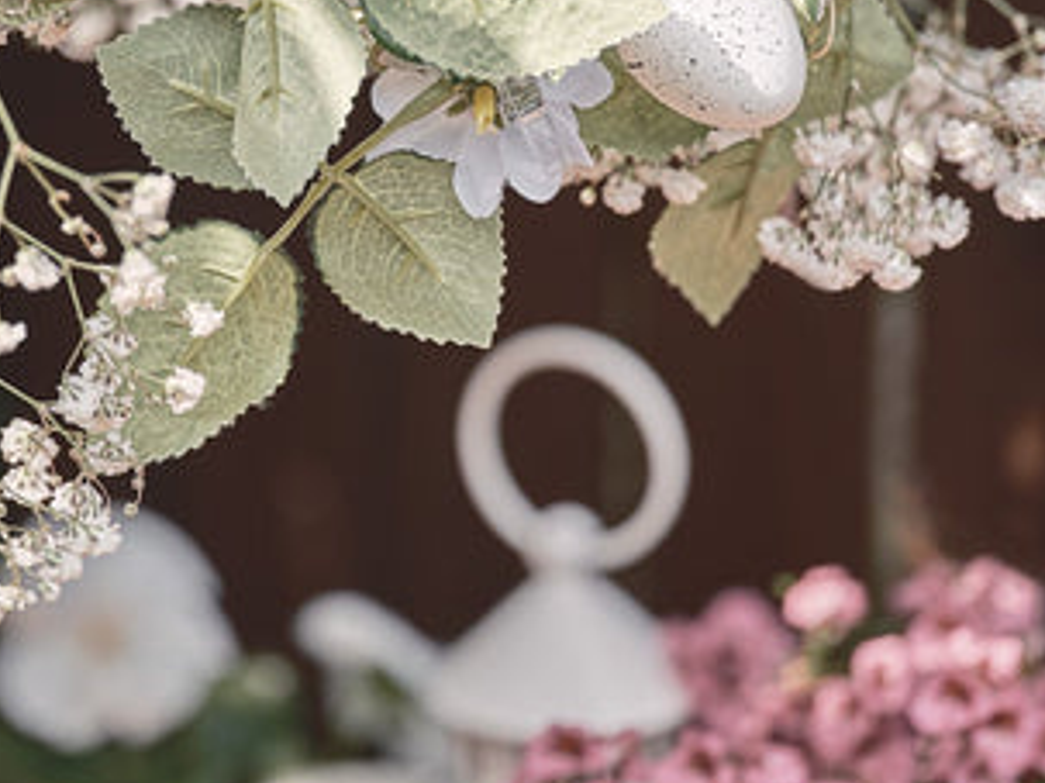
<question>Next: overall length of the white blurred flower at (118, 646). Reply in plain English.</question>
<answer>Physically, the white blurred flower at (118, 646) is about 0.067 metres in length.</answer>
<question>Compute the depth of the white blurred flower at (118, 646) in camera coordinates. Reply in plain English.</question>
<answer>The distance from the camera to the white blurred flower at (118, 646) is 0.923 metres.</answer>
